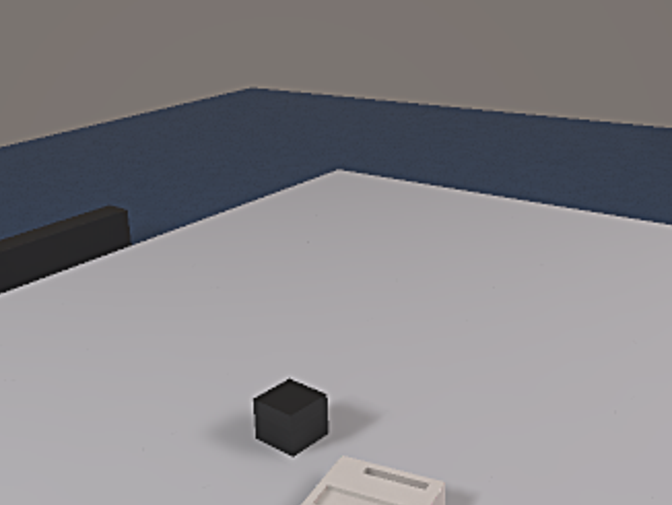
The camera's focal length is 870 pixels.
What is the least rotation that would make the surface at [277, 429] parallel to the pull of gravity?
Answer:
Around 0 degrees
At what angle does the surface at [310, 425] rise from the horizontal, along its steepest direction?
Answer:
Around 90 degrees
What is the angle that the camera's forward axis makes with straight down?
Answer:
Around 69 degrees
